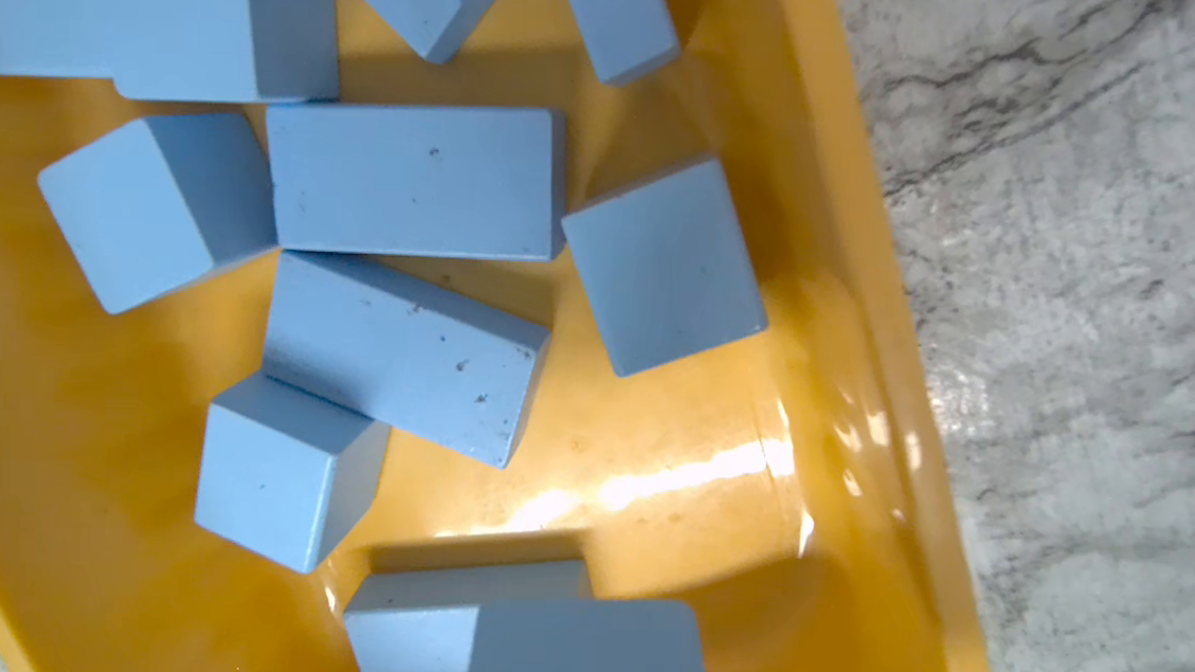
To move the light blue block @ (391,180) onto the spot of the blue cube @ (658,247) by the shortest path, which way does it go in the image, right or left? right
With the camera turned upside down around its lens axis, which side of the blue cube @ (658,247) would the light blue block @ (391,180) be on, left or right? right
